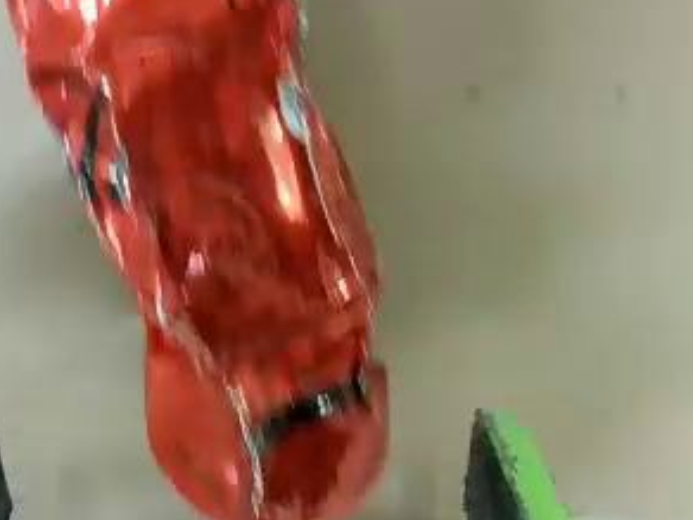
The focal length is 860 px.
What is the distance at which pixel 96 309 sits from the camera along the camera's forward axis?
7.63 inches

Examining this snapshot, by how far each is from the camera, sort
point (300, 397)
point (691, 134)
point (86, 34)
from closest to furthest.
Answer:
point (86, 34), point (300, 397), point (691, 134)

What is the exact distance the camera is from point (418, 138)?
0.183 m

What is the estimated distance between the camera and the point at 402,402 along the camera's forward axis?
216mm

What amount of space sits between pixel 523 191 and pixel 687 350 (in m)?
0.072

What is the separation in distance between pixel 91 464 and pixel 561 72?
0.498 ft

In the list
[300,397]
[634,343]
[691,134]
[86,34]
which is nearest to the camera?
[86,34]

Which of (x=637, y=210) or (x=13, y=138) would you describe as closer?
(x=13, y=138)

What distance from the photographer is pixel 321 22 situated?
169mm

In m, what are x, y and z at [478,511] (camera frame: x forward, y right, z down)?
(0.138, 0.022, 0.041)

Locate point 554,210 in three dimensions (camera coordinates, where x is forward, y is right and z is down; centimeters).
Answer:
(19.5, 4.8, -1.1)

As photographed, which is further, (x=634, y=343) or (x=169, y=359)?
(x=634, y=343)

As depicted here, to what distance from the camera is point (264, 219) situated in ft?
0.458

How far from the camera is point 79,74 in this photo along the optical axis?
12.3 centimetres

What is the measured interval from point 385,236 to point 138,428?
0.080 metres

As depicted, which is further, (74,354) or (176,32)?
(74,354)

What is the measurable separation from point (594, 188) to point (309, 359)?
0.271 feet

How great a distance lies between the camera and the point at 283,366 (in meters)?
0.152

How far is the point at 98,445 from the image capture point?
8.40 inches

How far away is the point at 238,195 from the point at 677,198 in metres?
0.115

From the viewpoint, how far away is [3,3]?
0.158m

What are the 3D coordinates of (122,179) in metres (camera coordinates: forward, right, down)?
(0.130, -0.035, -0.013)

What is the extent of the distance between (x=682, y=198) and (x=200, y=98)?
0.126 m
